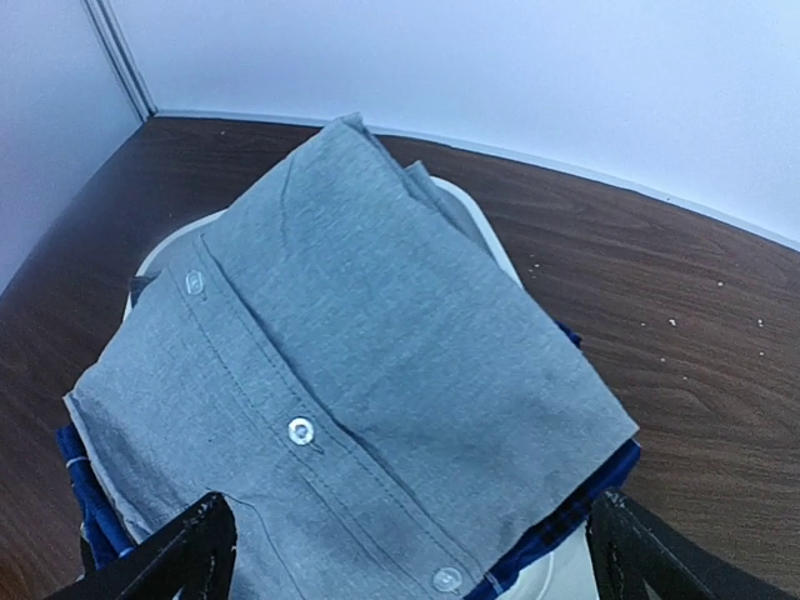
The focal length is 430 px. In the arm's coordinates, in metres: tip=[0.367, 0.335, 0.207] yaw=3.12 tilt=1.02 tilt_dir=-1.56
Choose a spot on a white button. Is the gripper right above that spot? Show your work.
White button: pixel (301, 430)
Where the gripper would land: (426, 537)
Error right in the picture ~ -0.050 m
Error up in the picture ~ 0.044 m
Picture right, in the arm's axes = (cos(yaw), sin(yaw)) = (cos(3.12), sin(3.12)) = (-1.000, 0.022)
Picture up, in the arm's axes = (-sin(yaw), cos(yaw)) = (-0.022, -1.000)
Move = error right * picture right + error up * picture up = -0.050 * (-1.000, 0.022) + 0.044 * (-0.022, -1.000) = (0.049, -0.045) m
Target = tip + move = (0.367, 0.335) + (0.049, -0.045) = (0.416, 0.290) m
Distance to move = sqrt(0.049**2 + (-0.045)**2) = 0.067 m
Lined up (within 0.02 m)? 0.067 >= 0.02, so no
